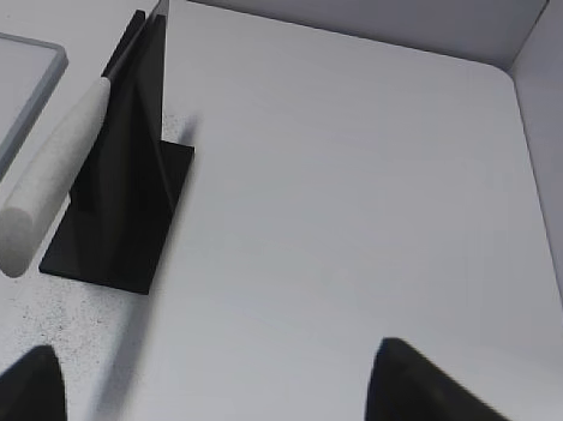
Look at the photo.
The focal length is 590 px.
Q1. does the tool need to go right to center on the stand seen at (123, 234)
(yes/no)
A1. No.

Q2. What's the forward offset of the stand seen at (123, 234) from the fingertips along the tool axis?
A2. About 11.9 inches.

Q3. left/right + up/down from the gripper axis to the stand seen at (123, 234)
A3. Left by 2.6 inches / down by 3.3 inches.

